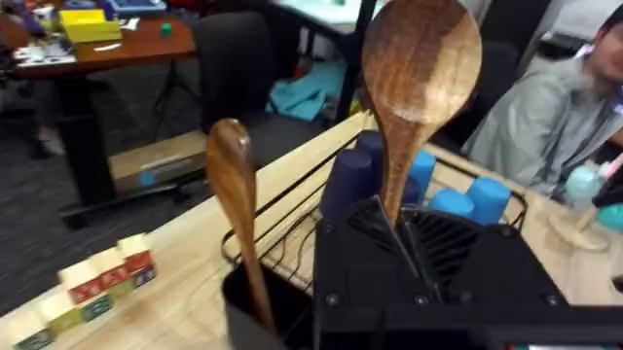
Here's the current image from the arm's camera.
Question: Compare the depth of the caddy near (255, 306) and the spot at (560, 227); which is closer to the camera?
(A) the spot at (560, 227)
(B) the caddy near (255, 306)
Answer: B

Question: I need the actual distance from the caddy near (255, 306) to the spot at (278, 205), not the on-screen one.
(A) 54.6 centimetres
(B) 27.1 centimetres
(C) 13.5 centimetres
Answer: B

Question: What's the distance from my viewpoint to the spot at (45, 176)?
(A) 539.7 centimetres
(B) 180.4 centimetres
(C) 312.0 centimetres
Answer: B

